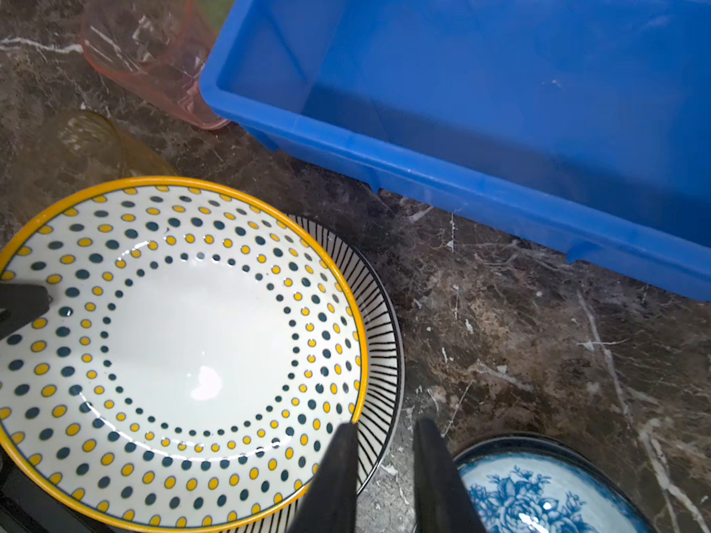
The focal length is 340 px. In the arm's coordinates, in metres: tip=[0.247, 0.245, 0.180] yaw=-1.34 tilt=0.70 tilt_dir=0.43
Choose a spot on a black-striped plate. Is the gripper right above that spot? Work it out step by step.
Black-striped plate: pixel (385, 322)
Spot straight below the gripper: (419, 365)
Offset right in the image ≈ -0.018 m
Offset up in the image ≈ 0.030 m
Image right, in the arm's axes = (cos(yaw), sin(yaw)) = (cos(-1.34), sin(-1.34)) = (0.229, -0.973)
Image up, in the arm's axes = (-sin(yaw), cos(yaw)) = (0.973, 0.229)
Move = offset right · image right + offset up · image up = -0.018 · (0.229, -0.973) + 0.030 · (0.973, 0.229) = (0.025, 0.024) m
Goal = tip + move = (0.247, 0.245) + (0.025, 0.024) = (0.272, 0.269) m
Length of the move = √(0.025² + 0.024²) = 0.035 m
Lined up (within 0.02 m)? 0.035 ≥ 0.02, so no
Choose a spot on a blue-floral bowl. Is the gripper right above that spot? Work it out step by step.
Blue-floral bowl: pixel (533, 507)
Spot straight below the gripper: (419, 365)
Offset right in the image ≈ 0.065 m
Offset up in the image ≈ -0.066 m
Image right, in the arm's axes = (cos(yaw), sin(yaw)) = (cos(-1.34), sin(-1.34)) = (0.229, -0.973)
Image up, in the arm's axes = (-sin(yaw), cos(yaw)) = (0.973, 0.229)
Move = offset right · image right + offset up · image up = 0.065 · (0.229, -0.973) + (-0.066) · (0.973, 0.229) = (-0.049, -0.078) m
Goal = tip + move = (0.247, 0.245) + (-0.049, -0.078) = (0.198, 0.167) m
Length of the move = √((-0.049)² + (-0.078)²) = 0.092 m
Lined up (within 0.02 m)? 0.092 ≥ 0.02, so no
